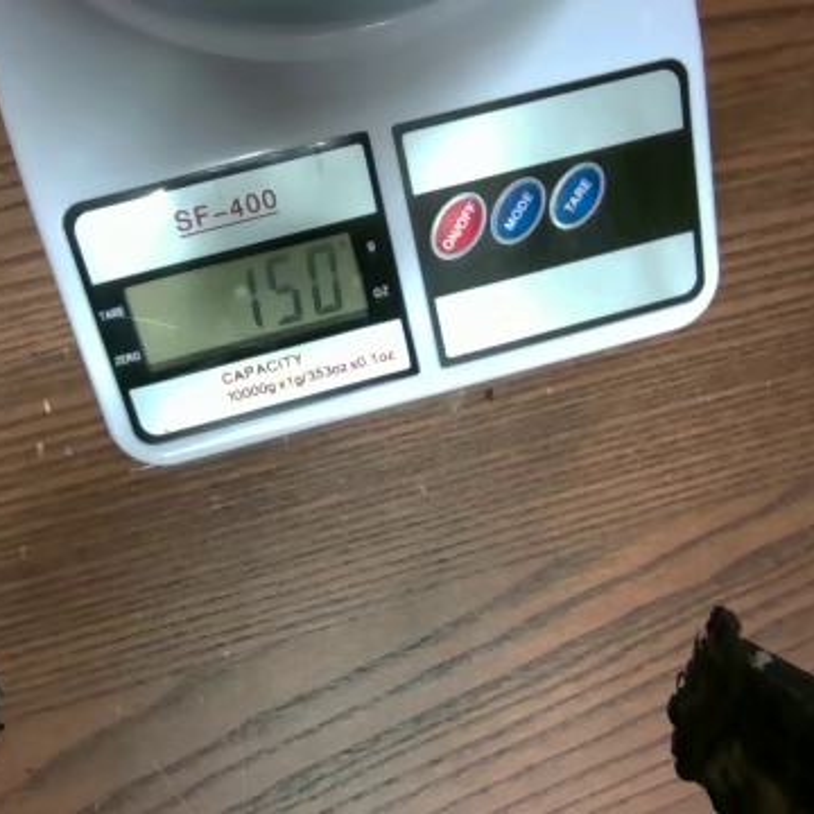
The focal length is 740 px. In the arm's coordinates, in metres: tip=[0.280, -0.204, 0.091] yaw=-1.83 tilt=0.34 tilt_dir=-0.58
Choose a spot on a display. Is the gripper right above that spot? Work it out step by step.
Display: at (224, 306)
Spot straight below the gripper: (307, 488)
Gap right in the image ≈ -0.019 m
Gap up in the image ≈ 0.047 m
Image right, in the arm's axes = (cos(yaw), sin(yaw)) = (cos(-1.83), sin(-1.83)) = (-0.256, -0.967)
Image up, in the arm's axes = (-sin(yaw), cos(yaw)) = (0.967, -0.256)
Move = gap right × image right + gap up × image up = -0.019 × (-0.256, -0.967) + 0.047 × (0.967, -0.256) = (0.050, 0.006) m
Target = tip + move = (0.280, -0.204) + (0.050, 0.006) = (0.330, -0.198) m
Length of the move = √(0.050² + 0.006²) = 0.050 m
Lined up (within 0.02 m)? 0.050 ≥ 0.02, so no
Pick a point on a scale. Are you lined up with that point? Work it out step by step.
Scale: at (371, 195)
Spot straight below the gripper: (307, 488)
Gap right in the image ≈ 0.014 m
Gap up in the image ≈ 0.072 m
Image right, in the arm's axes = (cos(yaw), sin(yaw)) = (cos(-1.83), sin(-1.83)) = (-0.256, -0.967)
Image up, in the arm's axes = (-sin(yaw), cos(yaw)) = (0.967, -0.256)
Move = gap right × image right + gap up × image up = 0.014 × (-0.256, -0.967) + 0.072 × (0.967, -0.256) = (0.066, -0.032) m
Target = tip + move = (0.280, -0.204) + (0.066, -0.032) = (0.346, -0.236) m
Length of the move = √(0.066² + (-0.032)²) = 0.073 m
Lined up (within 0.02 m)? 0.073 ≥ 0.02, so no
